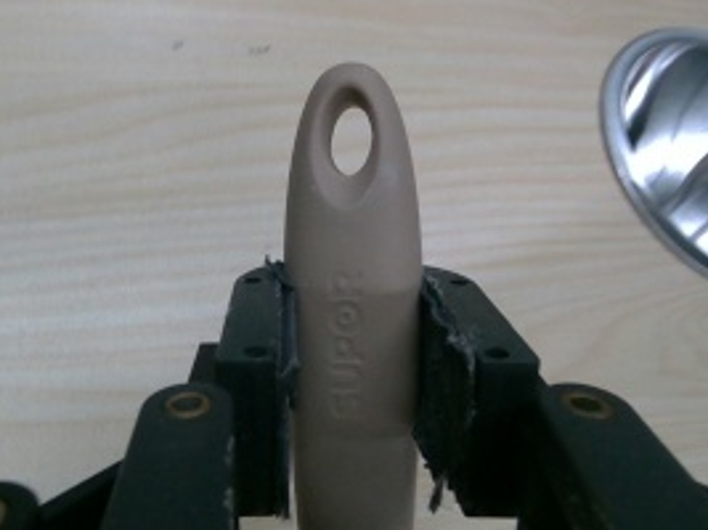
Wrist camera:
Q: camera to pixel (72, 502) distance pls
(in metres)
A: ~0.061 m.
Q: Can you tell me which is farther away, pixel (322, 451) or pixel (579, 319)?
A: Pixel (579, 319).
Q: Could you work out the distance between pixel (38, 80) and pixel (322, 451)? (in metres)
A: ~0.180 m.
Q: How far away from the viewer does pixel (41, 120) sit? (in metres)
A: ~0.195 m.
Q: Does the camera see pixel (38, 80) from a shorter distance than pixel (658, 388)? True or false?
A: True.
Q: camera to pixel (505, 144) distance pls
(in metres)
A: ~0.263 m.
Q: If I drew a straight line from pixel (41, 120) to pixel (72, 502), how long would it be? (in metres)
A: ~0.175 m.
